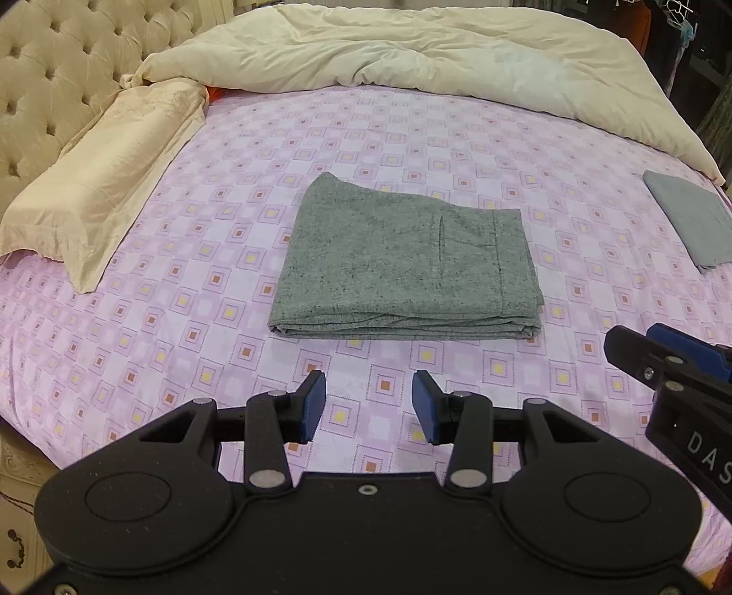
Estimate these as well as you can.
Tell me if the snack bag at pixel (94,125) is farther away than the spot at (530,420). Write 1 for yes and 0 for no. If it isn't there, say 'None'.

None

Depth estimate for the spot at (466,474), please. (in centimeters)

Estimated at 6.4 centimetres.

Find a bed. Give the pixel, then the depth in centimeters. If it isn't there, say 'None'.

(137,343), 37.7 centimetres

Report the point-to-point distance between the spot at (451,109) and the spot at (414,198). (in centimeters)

Around 37.0 centimetres.

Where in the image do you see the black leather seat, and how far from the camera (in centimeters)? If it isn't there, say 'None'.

None

